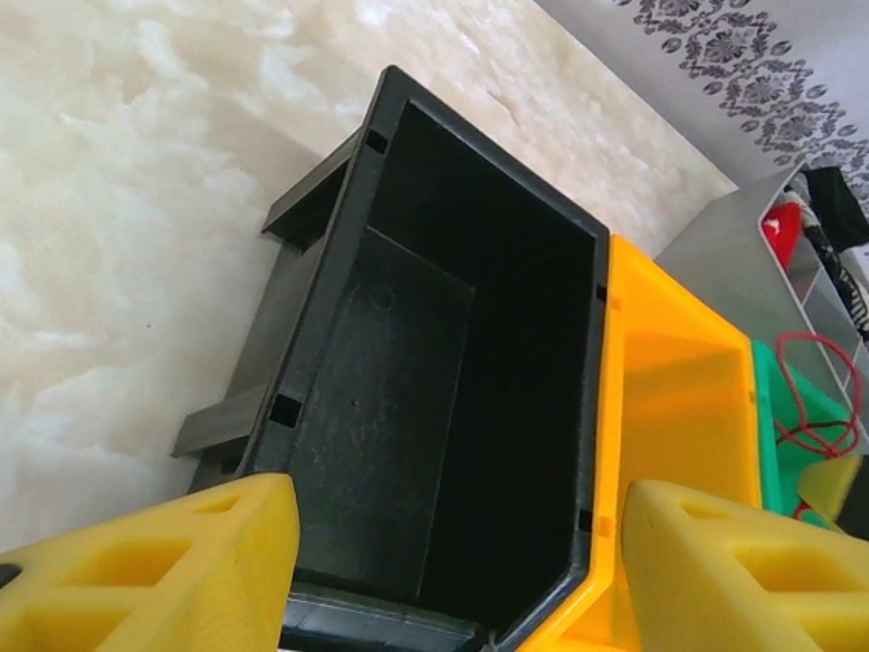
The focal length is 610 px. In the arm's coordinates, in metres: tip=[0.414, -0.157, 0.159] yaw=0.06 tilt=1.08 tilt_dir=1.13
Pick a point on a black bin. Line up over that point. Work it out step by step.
Black bin: pixel (420, 358)
Going straight down, the gripper lands at: (162, 532)
Gap right in the picture ≈ 0.096 m
Gap up in the picture ≈ 0.076 m
Picture right, in the arm's axes = (cos(yaw), sin(yaw)) = (cos(0.06), sin(0.06)) = (0.998, 0.060)
Picture up, in the arm's axes = (-sin(yaw), cos(yaw)) = (-0.060, 0.998)
Move = gap right × picture right + gap up × picture up = 0.096 × (0.998, 0.060) + 0.076 × (-0.060, 0.998) = (0.091, 0.082) m
Goal = tip + move = (0.414, -0.157) + (0.091, 0.082) = (0.505, -0.075) m
Length of the move = √(0.091² + 0.082²) = 0.122 m
Lined up before the move (within 0.02 m)? 0.122 ≥ 0.02, so no
